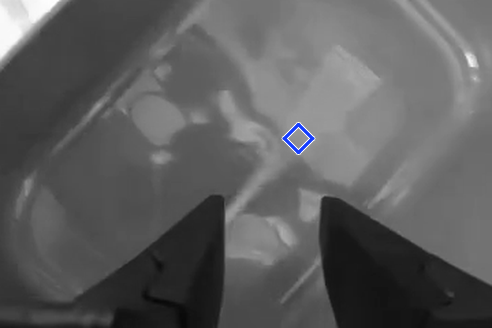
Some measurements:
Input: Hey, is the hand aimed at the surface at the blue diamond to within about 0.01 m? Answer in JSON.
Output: {"result": false}
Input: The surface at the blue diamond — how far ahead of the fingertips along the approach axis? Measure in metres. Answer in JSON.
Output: {"result_m": 0.12}
